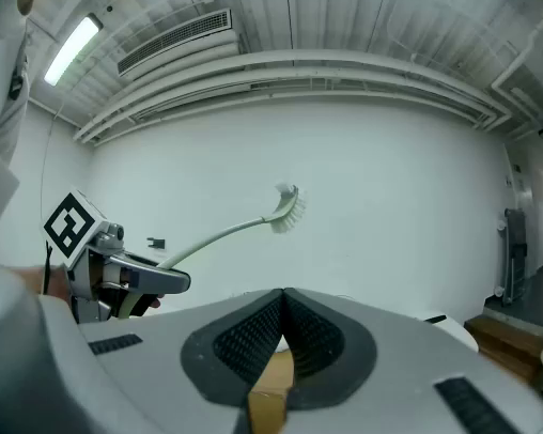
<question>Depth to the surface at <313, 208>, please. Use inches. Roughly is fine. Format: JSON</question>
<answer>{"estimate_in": 50}</answer>
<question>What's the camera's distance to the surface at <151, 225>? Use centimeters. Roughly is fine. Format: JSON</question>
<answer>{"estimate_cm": 154}</answer>
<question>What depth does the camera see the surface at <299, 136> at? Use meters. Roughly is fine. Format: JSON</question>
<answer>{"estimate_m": 1.38}</answer>
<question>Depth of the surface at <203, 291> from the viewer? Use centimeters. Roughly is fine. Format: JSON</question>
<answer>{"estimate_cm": 133}</answer>
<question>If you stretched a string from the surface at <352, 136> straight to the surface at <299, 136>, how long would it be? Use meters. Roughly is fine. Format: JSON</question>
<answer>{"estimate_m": 0.49}</answer>
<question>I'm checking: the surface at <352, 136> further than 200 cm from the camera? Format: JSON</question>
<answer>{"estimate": false}</answer>
